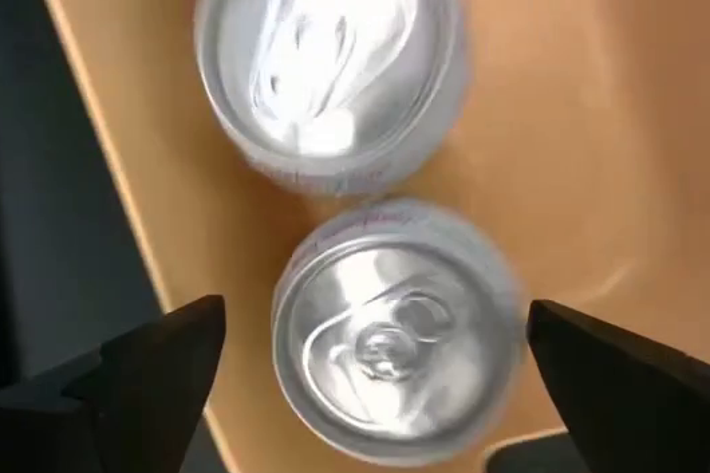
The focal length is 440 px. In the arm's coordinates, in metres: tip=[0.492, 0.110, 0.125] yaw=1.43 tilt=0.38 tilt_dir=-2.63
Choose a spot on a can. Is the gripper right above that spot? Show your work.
Can: at (391, 335)
Going straight down, the gripper lands at: (379, 320)
Offset right in the picture: about 0.005 m
Offset up in the picture: about 0.002 m
Picture right, in the arm's axes = (cos(yaw), sin(yaw)) = (cos(1.43), sin(1.43)) = (0.140, 0.990)
Picture up, in the arm's axes = (-sin(yaw), cos(yaw)) = (-0.990, 0.140)
Move = offset right * picture right + offset up * picture up = 0.005 * (0.140, 0.990) + 0.002 * (-0.990, 0.140) = (-0.001, 0.005) m
Goal = tip + move = (0.492, 0.110) + (-0.001, 0.005) = (0.491, 0.115) m
Distance to move = sqrt((-0.001)^2 + 0.005^2) = 0.005 m
Lined up (within 0.02 m)? 0.005 < 0.02, so yes
